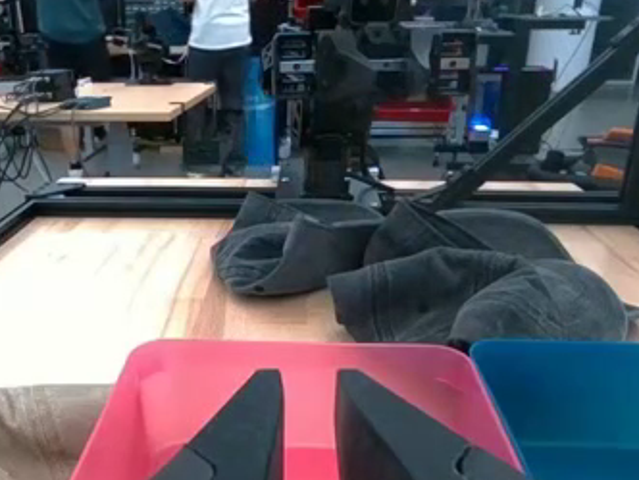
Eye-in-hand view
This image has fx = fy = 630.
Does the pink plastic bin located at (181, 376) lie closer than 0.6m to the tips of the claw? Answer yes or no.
yes
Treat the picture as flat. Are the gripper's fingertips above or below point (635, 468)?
above
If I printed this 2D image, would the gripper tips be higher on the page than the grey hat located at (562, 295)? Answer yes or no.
no
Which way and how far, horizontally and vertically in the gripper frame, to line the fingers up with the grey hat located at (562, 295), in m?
right by 0.187m, then down by 0.082m
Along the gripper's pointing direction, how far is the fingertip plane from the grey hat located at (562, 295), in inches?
11.0in
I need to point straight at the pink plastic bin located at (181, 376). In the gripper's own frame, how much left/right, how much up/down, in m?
left by 0.053m, then down by 0.114m
